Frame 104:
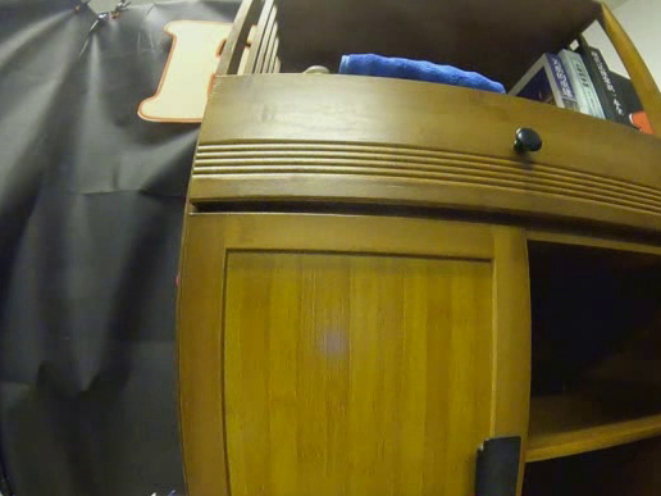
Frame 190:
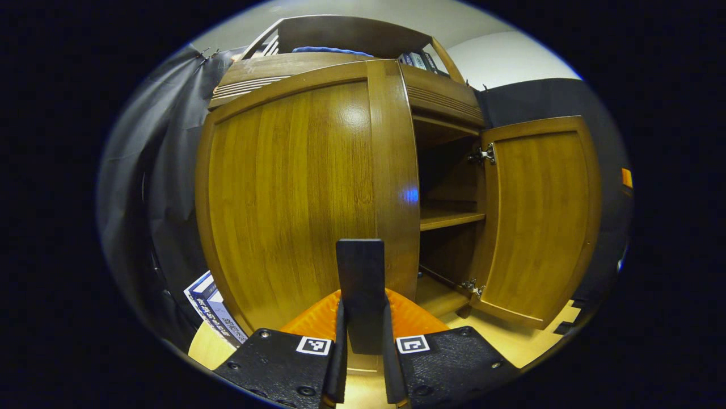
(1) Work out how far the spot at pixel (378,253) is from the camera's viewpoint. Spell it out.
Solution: Eleven centimetres.
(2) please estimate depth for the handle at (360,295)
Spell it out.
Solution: Eleven centimetres.
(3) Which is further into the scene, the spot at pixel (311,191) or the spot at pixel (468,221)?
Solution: The spot at pixel (468,221).
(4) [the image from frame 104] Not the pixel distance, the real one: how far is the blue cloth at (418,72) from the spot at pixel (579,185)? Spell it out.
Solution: Twenty centimetres.
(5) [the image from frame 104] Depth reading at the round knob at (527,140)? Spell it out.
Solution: Thirty-two centimetres.
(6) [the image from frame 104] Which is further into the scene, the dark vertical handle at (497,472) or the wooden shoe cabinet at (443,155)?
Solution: The wooden shoe cabinet.
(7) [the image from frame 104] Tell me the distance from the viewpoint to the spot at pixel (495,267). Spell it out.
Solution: Thirty centimetres.
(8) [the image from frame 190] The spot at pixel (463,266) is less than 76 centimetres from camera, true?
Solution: Yep.
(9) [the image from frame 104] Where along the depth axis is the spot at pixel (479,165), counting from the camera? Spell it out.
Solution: Thirty-two centimetres.
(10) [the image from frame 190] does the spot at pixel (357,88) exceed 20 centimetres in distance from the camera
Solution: Nope.
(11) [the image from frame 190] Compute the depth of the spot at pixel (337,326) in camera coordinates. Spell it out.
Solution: Eight centimetres.
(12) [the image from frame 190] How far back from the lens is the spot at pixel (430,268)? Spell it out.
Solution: Fifty-eight centimetres.
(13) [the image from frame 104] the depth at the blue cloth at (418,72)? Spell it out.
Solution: Thirty-eight centimetres.
